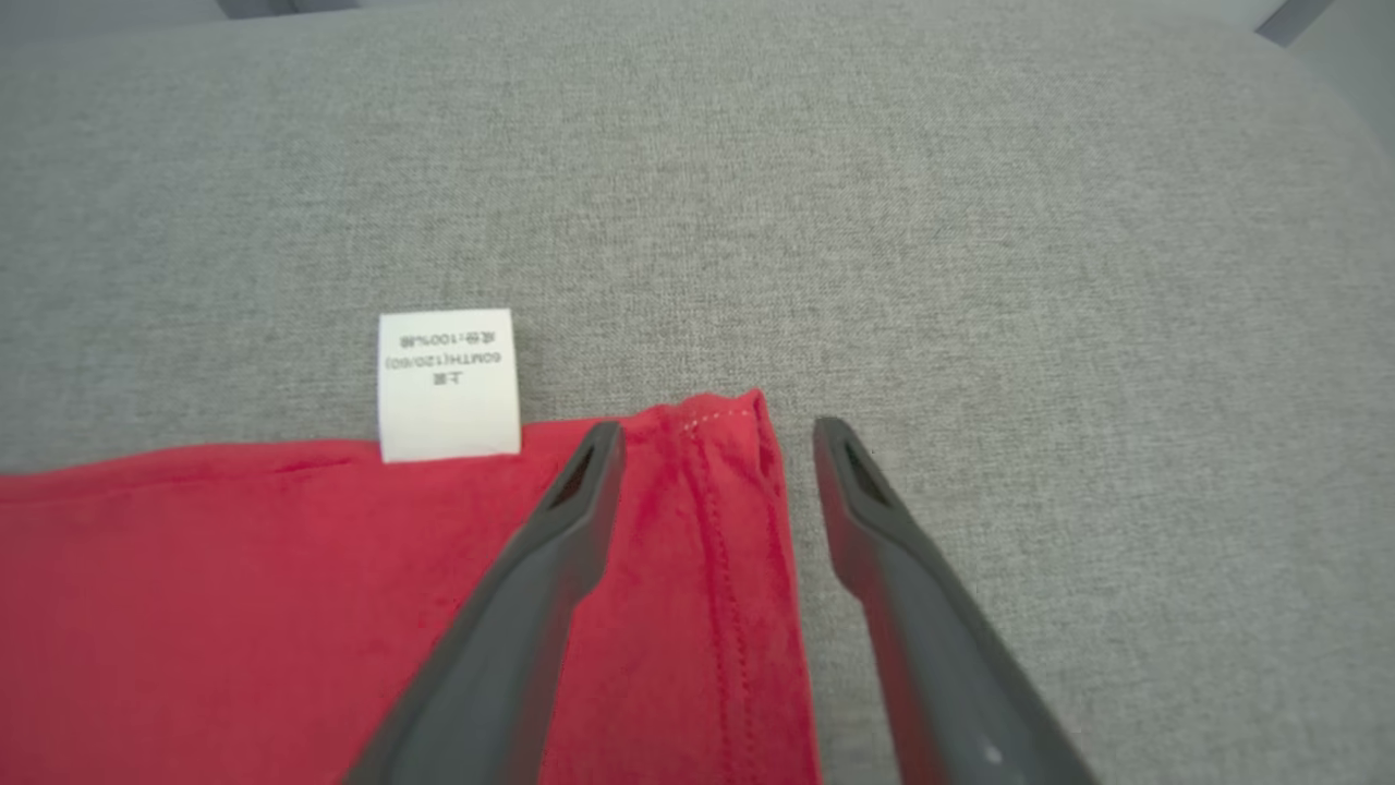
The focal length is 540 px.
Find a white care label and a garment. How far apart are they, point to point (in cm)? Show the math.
White care label: at (448, 369), depth ≈ 10.8 cm
Garment: at (240, 579), depth ≈ 10.6 cm
Difference in the image plane ≈ 6.0 cm
Depth difference = 10.8 - 10.6 = 0.2 cm
Straight-line distance = √(difference in the image plane² + depth difference²) = √(6.0² + 0.2²) = 6.0 cm
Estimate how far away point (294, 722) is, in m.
0.10
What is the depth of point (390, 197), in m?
0.14
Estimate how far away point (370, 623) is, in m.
0.10
